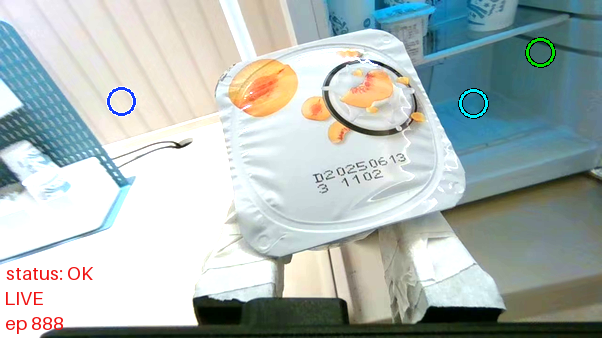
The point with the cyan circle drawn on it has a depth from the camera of 54.8 centimeters.
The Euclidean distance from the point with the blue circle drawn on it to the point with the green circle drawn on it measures 99.1 centimeters.
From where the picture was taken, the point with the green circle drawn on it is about 43.4 centimeters away.
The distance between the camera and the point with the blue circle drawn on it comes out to 89.5 centimeters.
